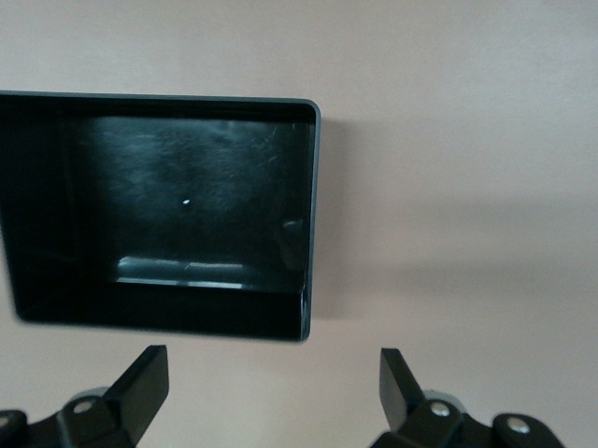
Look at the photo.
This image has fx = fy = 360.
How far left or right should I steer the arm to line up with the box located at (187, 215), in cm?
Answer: Left 12.6 cm.
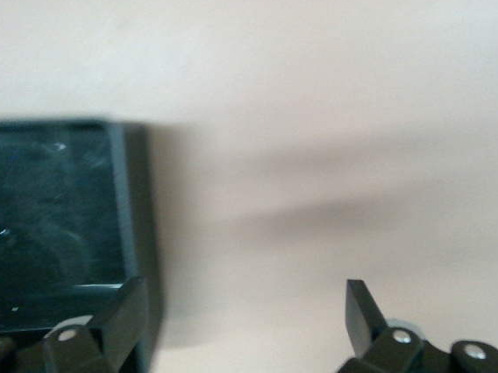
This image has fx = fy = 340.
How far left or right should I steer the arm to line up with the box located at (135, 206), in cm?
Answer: Left 10.1 cm.
